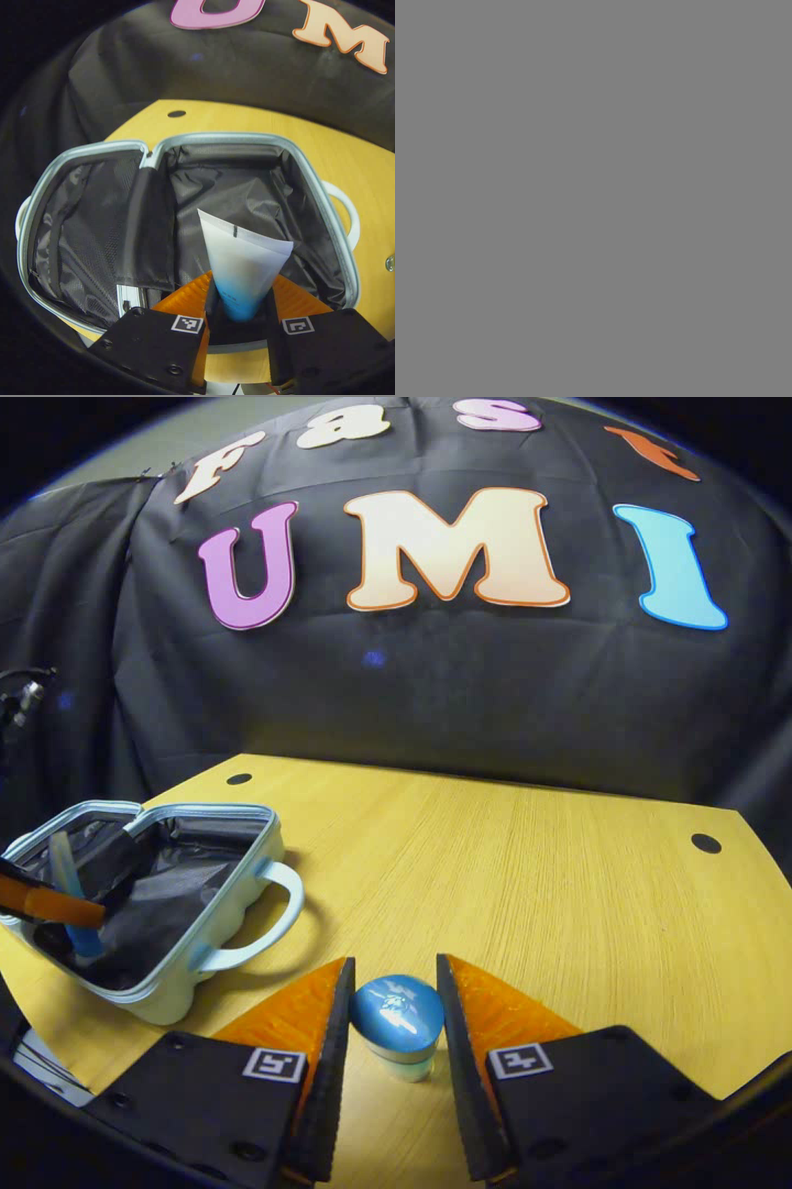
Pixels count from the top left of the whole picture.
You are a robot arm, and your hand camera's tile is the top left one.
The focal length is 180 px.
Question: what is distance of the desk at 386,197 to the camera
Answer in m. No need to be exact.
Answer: 0.24

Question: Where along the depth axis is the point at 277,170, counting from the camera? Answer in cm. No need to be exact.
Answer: 29

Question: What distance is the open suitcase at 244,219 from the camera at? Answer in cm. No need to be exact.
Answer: 24

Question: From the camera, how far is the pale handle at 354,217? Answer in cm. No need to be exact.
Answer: 22

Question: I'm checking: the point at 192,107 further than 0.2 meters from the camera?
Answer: Yes

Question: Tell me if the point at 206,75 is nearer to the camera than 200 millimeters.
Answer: No

